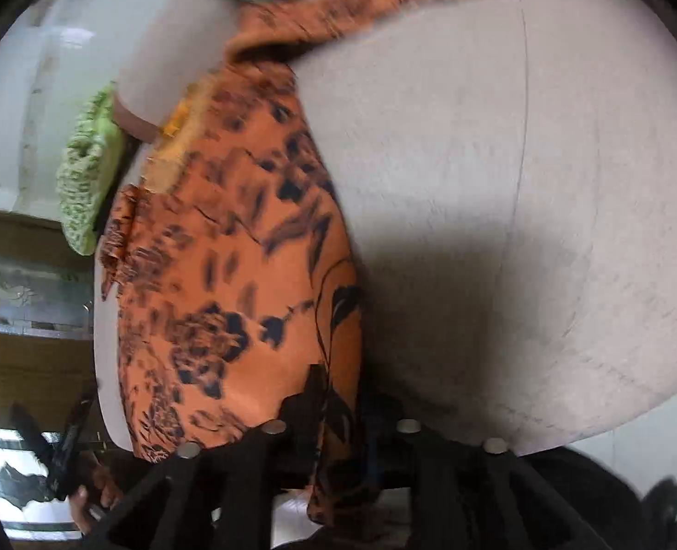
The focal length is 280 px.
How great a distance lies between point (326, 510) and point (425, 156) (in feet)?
0.521

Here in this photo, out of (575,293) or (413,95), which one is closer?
(575,293)

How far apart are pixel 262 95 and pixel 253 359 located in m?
0.195

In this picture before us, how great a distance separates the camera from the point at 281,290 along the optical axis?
14.0cm

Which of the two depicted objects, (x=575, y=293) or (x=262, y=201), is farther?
(x=262, y=201)

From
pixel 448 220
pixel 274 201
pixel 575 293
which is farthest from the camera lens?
pixel 274 201

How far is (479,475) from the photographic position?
0.054 m

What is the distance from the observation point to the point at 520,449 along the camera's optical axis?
0.079 metres

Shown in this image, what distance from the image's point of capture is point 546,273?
8.6 centimetres

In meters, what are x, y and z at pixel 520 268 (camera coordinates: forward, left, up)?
(0.093, -0.070, 0.004)

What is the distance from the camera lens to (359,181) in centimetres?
14.2

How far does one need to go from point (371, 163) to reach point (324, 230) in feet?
0.143

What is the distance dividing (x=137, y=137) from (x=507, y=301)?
81.8 centimetres

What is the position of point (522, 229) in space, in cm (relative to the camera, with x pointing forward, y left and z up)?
(9.4, -7.3, 1.9)

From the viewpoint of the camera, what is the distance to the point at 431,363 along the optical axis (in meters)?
0.106

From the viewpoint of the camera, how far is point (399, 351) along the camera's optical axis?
115 millimetres

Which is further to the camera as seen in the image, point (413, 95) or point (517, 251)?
point (413, 95)

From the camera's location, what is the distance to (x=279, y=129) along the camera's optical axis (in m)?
0.172

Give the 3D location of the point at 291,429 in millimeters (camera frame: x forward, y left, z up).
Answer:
(74, 14, -45)

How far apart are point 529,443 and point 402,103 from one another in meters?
0.175

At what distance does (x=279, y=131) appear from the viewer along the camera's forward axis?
0.171m

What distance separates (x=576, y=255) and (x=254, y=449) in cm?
12.8

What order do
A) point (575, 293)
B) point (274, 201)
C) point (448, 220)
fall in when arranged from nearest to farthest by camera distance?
point (575, 293) < point (448, 220) < point (274, 201)
